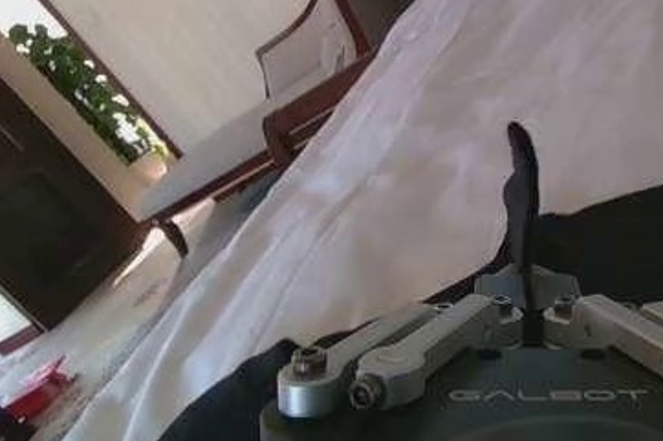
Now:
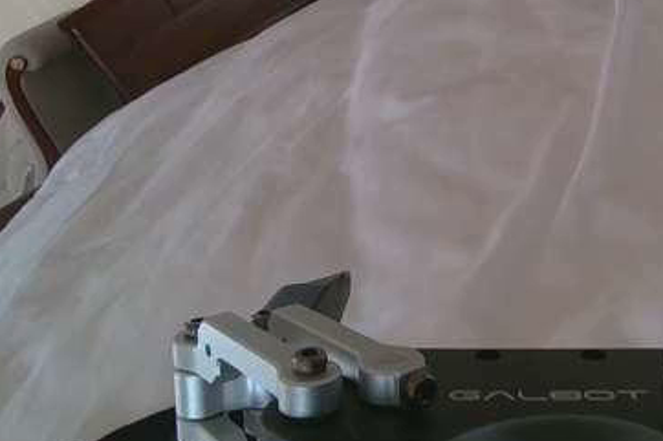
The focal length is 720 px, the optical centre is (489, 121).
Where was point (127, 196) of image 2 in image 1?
[491, 39]
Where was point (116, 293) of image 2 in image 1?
[522, 108]
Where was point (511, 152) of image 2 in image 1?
out of view
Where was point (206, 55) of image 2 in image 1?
out of view
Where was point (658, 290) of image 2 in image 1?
out of view
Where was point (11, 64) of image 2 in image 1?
out of view
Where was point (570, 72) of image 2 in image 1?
out of view
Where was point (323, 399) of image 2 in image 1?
on the gripper
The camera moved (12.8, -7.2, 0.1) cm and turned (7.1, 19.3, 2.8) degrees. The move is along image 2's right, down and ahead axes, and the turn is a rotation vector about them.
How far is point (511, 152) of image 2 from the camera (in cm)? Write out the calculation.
Match in image 1: out of view, so can't triangulate
Depth by eye ≈ 44.4 cm
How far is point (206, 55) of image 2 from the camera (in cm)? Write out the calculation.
Match in image 1: out of view, so can't triangulate
Depth by eye ≈ 296.0 cm
